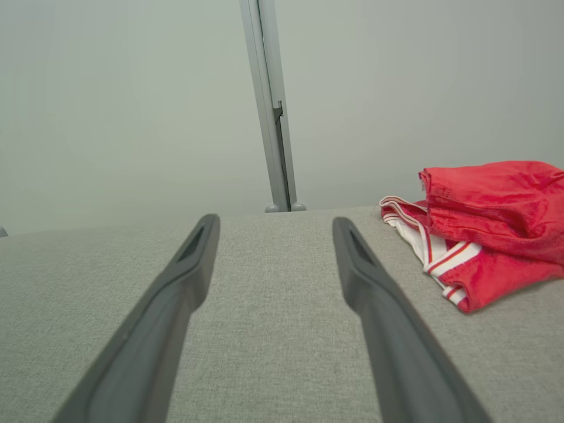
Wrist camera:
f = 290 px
- Camera distance of the surface at <128, 169>?
- 0.783 m
- Which is more close to camera, the surface at <321, 346> or the surface at <315, 306>?
- the surface at <321, 346>
- How far off is the surface at <539, 36> from whoever took this picture?
- 0.534 m
- Please compare the surface at <297, 145> and the surface at <540, 294> and say which is nearer to the camera.
- the surface at <540, 294>
- How far is the surface at <74, 124> from me, looking through this camera?
- 0.740 m
